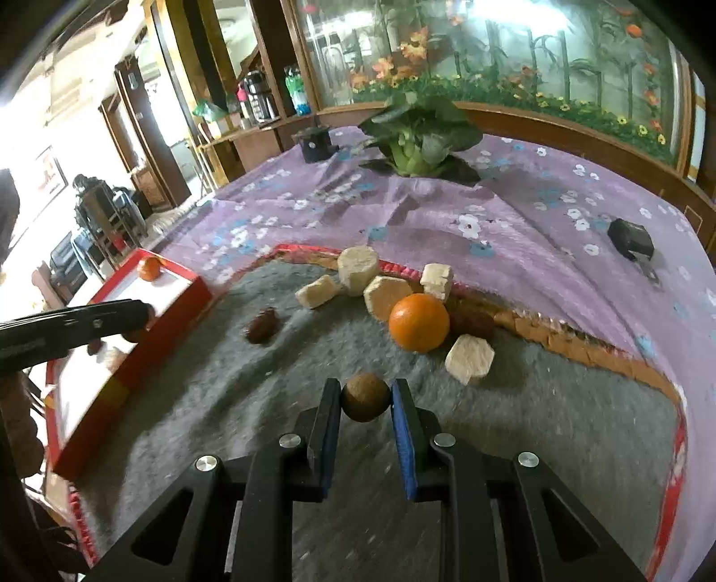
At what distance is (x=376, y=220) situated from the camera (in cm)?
26.5

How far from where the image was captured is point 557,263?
17.1 cm

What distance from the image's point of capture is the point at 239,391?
0.544ft

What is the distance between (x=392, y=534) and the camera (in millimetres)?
102

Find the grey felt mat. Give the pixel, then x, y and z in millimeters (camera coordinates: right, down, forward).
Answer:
(560, 403), at (113, 48, 121)

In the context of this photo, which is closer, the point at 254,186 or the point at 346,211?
the point at 346,211

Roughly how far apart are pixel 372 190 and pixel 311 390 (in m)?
0.262

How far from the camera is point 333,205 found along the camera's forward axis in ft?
0.997

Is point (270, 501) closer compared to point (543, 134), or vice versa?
point (270, 501)

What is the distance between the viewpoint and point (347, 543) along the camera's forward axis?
101 millimetres

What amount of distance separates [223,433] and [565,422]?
0.668ft

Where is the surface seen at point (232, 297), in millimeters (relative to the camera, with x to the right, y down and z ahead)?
(-115, -19, 226)

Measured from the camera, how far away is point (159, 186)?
8.730ft

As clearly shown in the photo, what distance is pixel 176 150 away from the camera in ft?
9.406

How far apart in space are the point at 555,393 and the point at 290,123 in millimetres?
1585

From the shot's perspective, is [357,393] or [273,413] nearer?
[357,393]

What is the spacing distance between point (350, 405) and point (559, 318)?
150mm

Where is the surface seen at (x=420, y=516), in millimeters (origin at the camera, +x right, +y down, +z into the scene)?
(28, 95, 105)
